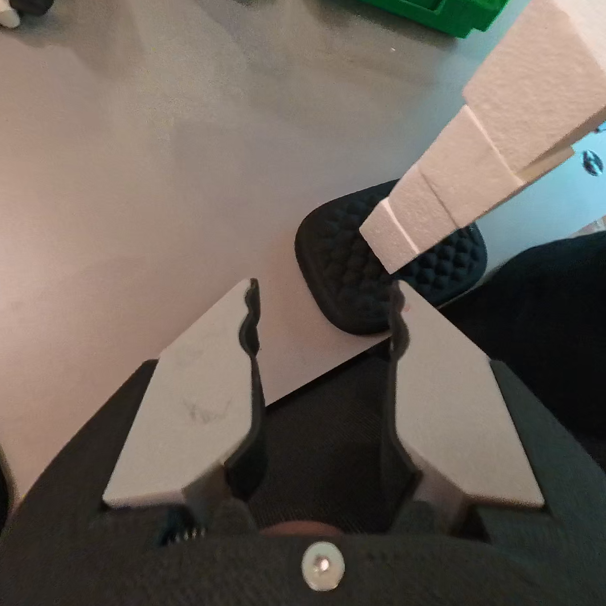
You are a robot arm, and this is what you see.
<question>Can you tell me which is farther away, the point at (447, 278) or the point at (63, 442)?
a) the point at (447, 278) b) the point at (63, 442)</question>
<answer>a) the point at (447, 278)</answer>
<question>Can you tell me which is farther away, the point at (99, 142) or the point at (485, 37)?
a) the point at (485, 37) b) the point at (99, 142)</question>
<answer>a) the point at (485, 37)</answer>
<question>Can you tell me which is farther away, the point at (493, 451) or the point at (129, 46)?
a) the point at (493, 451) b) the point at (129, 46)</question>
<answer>b) the point at (129, 46)</answer>
